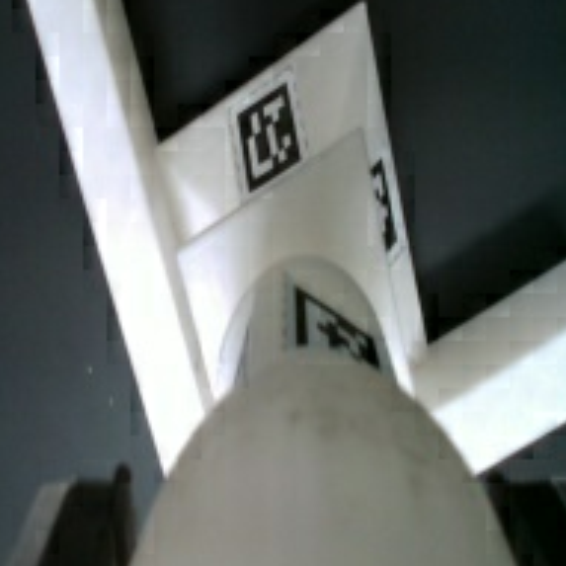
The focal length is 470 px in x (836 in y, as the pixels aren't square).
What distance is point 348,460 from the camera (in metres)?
0.07

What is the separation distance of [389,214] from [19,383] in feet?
0.55

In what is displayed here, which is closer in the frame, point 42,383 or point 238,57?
point 238,57

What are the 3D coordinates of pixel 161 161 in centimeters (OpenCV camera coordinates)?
(-4.8, -2.7, 18.5)

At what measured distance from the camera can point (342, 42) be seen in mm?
177

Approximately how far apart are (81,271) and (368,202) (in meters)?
0.13

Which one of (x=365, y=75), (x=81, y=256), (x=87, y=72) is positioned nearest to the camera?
(x=87, y=72)

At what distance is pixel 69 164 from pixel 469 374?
0.17m

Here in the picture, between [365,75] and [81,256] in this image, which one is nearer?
[365,75]

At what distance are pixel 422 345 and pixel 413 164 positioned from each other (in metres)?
0.04

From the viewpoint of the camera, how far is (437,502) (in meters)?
0.07

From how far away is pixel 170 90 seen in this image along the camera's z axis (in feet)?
0.61

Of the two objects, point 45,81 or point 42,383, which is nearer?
point 45,81

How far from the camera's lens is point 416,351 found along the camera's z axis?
19.7 cm

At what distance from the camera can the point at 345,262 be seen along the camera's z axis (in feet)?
0.45

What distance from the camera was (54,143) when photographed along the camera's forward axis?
191 millimetres

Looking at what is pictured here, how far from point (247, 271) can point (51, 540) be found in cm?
7.3

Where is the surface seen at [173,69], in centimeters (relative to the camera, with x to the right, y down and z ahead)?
(-4.4, -4.8, 18.6)

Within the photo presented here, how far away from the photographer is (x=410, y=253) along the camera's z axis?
19.9 centimetres

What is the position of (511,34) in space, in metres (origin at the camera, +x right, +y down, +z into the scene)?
(0.089, -0.055, 0.184)

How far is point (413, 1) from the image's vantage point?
0.18 m

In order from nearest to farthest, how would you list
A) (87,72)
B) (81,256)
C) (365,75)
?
(87,72) → (365,75) → (81,256)
